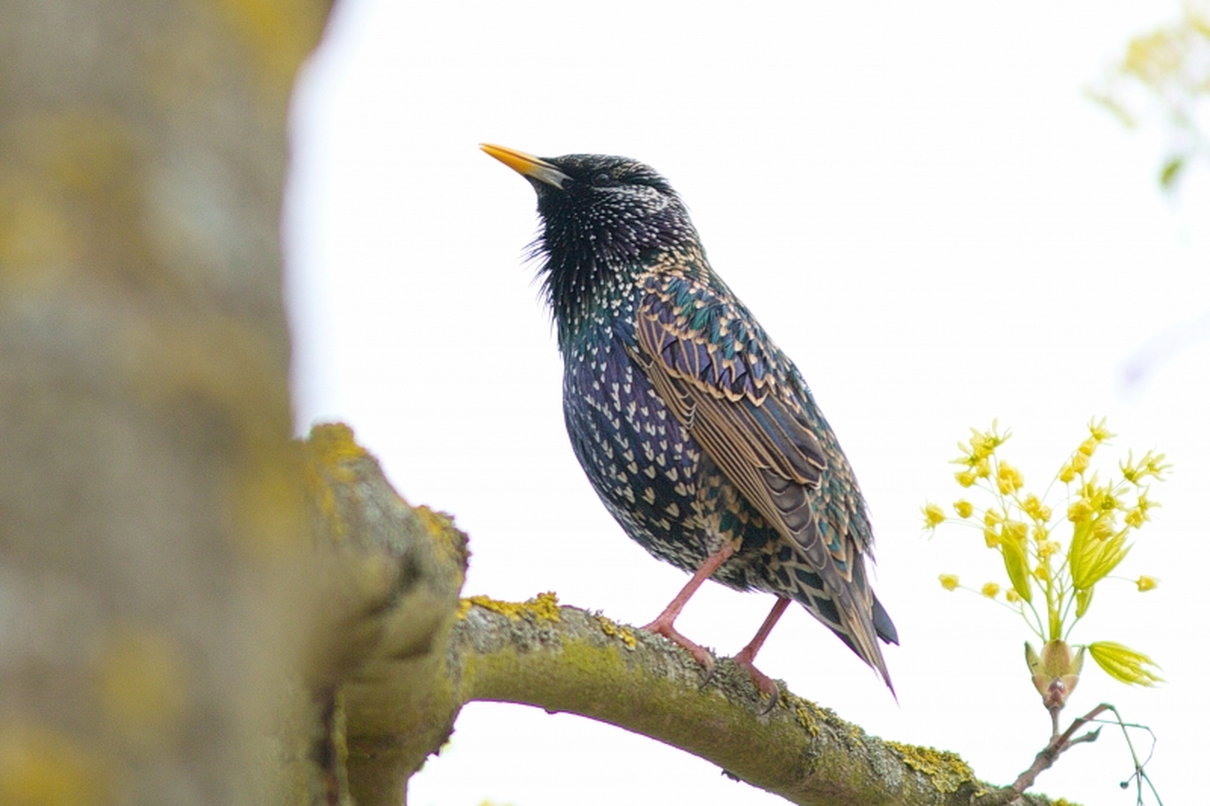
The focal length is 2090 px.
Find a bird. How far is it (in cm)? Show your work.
Location: (693, 412)
Edge pixels: (548, 158), (893, 693)
Size in pixels = √((893 - 548)² + (693 - 158)²) = 637 px
Actual size ≈ 17.6 cm
Depth = focal length × actual size / size in pixels = 2090 × 17.6 / 637 = 57.7 cm
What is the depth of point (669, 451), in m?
0.564
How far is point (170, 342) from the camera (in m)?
0.250
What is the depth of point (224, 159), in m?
0.256
